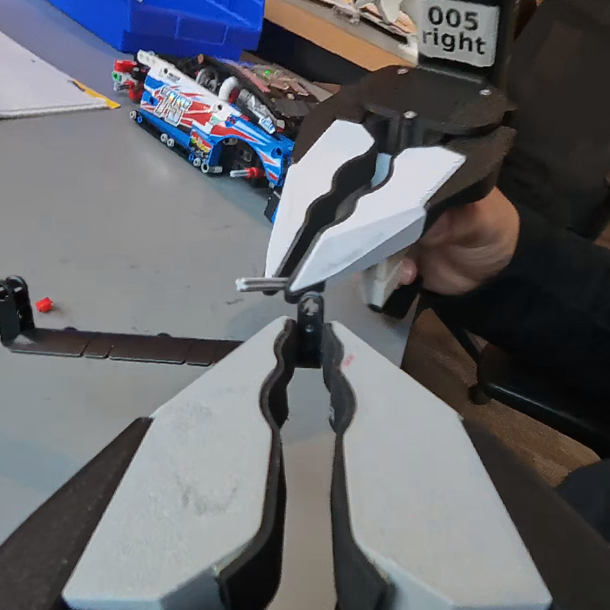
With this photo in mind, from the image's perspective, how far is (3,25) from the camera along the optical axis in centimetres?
51.3

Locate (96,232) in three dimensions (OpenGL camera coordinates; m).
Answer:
(-0.122, 0.038, -0.298)

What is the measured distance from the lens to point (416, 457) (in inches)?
3.27

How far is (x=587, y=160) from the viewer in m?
1.339

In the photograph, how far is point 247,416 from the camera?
9.3 cm

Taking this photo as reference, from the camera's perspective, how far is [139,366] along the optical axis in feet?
0.738

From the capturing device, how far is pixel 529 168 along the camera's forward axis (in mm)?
1334

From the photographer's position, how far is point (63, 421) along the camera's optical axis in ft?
0.619

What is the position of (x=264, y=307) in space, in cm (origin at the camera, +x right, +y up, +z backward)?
(-2.5, -0.5, -29.6)

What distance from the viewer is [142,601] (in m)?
0.059

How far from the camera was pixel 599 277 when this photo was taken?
1.092 ft

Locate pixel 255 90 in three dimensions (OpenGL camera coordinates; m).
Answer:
(-0.037, 0.151, -0.390)
